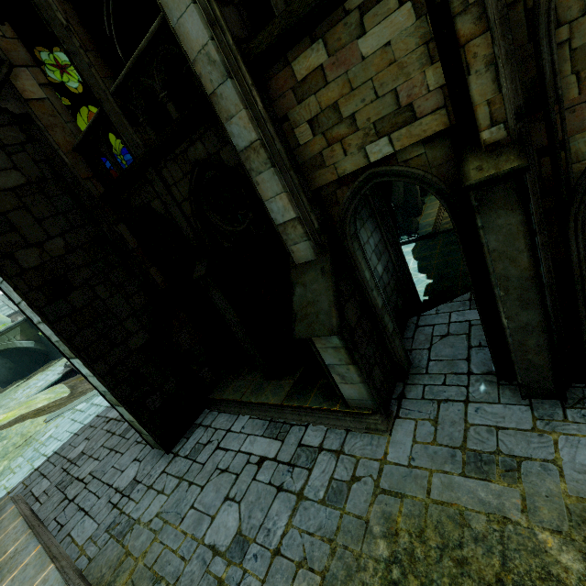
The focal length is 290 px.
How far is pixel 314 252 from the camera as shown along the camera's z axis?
5216 millimetres

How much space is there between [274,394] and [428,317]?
185 inches

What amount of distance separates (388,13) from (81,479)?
13343mm

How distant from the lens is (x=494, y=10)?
2978 mm

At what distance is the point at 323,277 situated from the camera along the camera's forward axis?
5131 millimetres

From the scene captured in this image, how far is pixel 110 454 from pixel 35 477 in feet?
12.5

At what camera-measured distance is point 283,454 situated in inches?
252

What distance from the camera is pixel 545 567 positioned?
335cm

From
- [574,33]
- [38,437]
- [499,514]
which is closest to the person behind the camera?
[574,33]

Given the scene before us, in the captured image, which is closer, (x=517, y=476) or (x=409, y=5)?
(x=409, y=5)

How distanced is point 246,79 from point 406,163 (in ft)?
8.69

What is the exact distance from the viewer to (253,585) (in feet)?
14.9

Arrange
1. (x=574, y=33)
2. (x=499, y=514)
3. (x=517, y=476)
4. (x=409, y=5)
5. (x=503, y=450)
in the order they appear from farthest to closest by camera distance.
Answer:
(x=503, y=450), (x=517, y=476), (x=499, y=514), (x=409, y=5), (x=574, y=33)

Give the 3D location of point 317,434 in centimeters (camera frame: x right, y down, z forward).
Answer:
(55, 310, 645)

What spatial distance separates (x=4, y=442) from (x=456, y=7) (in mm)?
22474

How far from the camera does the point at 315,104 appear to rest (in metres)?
4.32

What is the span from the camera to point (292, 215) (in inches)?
197

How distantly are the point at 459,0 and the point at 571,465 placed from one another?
19.1 feet

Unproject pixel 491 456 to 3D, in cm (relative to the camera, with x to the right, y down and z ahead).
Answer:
(307, 252, 454)

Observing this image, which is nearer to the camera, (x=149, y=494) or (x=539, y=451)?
(x=539, y=451)

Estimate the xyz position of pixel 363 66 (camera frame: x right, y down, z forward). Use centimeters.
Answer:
(93, -296, 382)

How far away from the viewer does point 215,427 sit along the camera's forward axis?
8327mm

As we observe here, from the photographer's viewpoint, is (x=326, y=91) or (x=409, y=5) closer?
(x=409, y=5)
